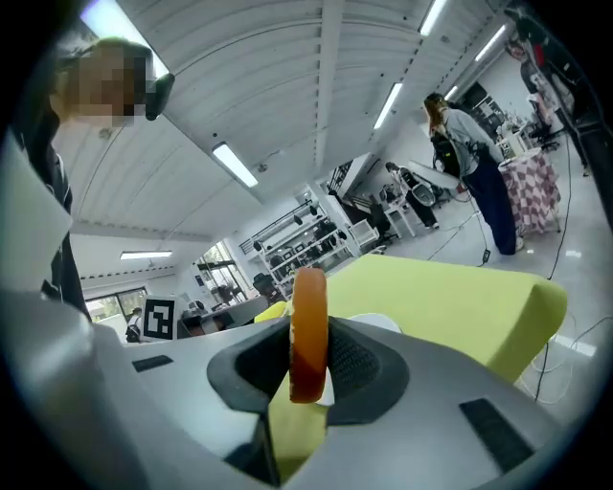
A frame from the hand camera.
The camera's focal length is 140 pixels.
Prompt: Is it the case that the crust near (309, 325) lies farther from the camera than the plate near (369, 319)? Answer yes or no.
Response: no

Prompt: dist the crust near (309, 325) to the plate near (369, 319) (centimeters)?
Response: 17.9 centimeters

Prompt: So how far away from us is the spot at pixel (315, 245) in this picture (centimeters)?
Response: 339.1 centimeters

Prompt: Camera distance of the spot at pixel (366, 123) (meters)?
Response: 2.884 meters

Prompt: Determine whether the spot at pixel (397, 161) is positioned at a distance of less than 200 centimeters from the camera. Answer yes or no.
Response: no

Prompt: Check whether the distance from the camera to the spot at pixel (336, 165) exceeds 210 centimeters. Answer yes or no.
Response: yes

